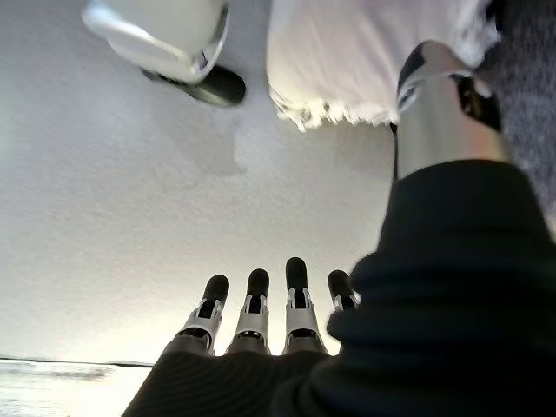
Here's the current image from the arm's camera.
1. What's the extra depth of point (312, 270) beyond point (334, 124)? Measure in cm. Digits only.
11.3
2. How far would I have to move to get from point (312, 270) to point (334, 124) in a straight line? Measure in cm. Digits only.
34.5
